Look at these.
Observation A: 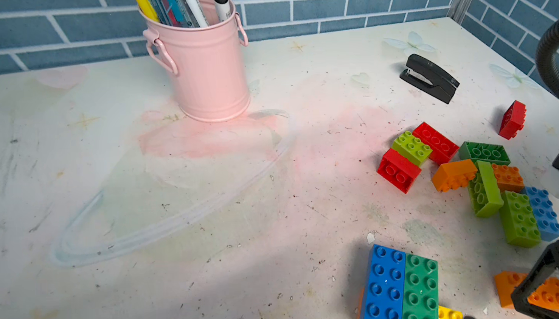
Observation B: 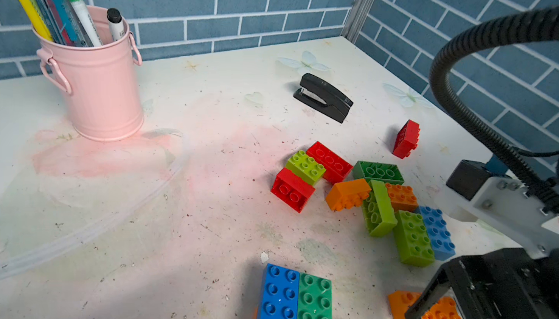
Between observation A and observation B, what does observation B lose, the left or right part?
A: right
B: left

B

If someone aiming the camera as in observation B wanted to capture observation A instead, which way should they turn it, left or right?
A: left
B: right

A

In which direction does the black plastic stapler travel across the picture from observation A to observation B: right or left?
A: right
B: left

B

